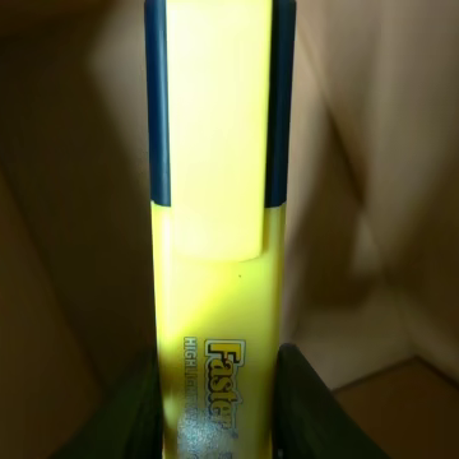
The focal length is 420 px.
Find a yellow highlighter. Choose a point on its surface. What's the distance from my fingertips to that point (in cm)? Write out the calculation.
Where the fingertips would meet: pixel (213, 379), depth ≈ 9.5 cm
Yellow highlighter: pixel (219, 42), depth ≈ 5.9 cm
Ahead = object depth - fingertip depth = 5.9 - 9.5 = -3.6 cm
Right of the fingertips ≈ 0.1 cm
Down from the fingertips ≈ -6.1 cm
Total distance = √(ahead² + right² + down²) = √((-3.6)² + 0.1² + (-6.1)²) = 7.1 cm
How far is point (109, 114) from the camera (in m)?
0.159
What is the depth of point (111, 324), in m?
0.169
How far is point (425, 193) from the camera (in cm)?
12.3
